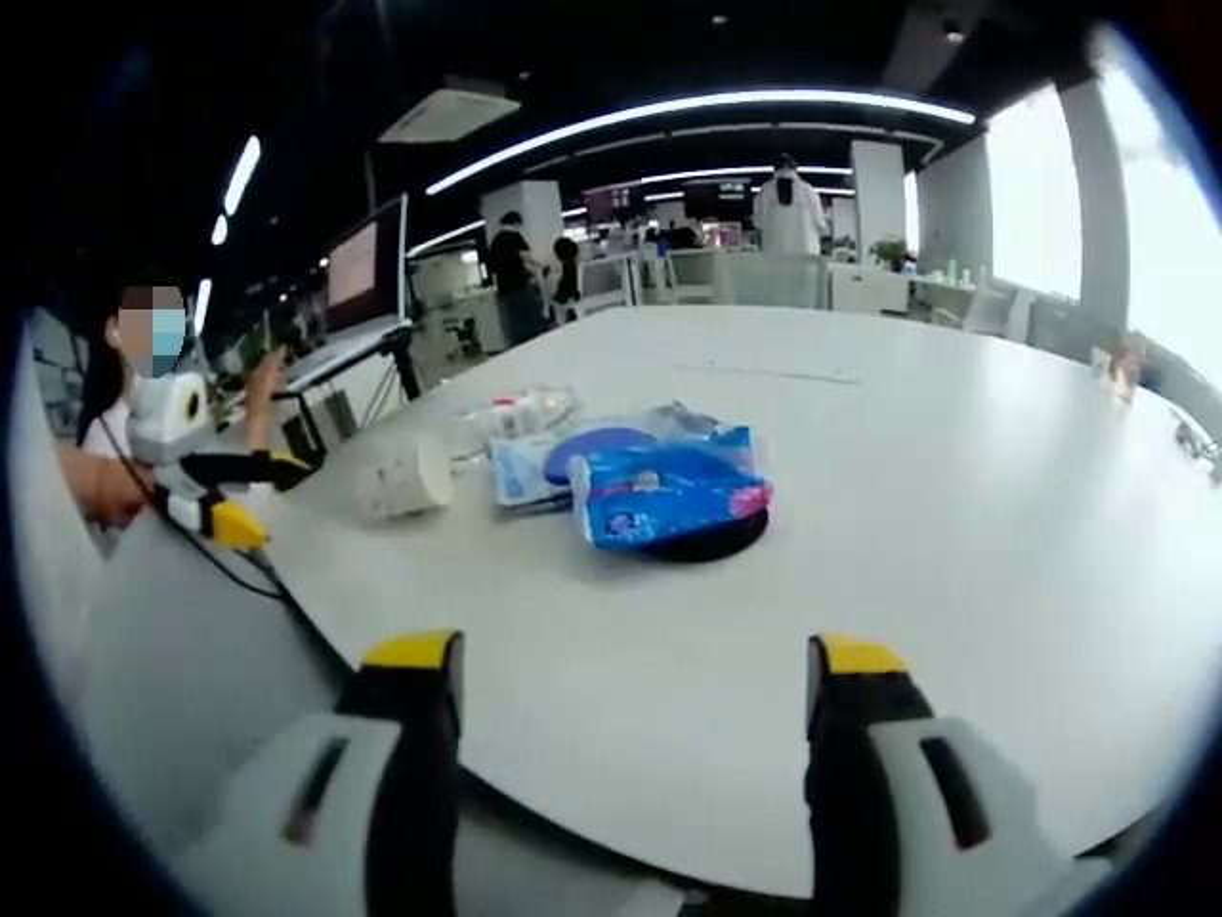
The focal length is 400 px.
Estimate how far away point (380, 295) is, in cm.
58.1
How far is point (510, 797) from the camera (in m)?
0.133
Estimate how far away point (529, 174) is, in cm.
476.7
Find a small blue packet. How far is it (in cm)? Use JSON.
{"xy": [642, 495], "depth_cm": 27.2}
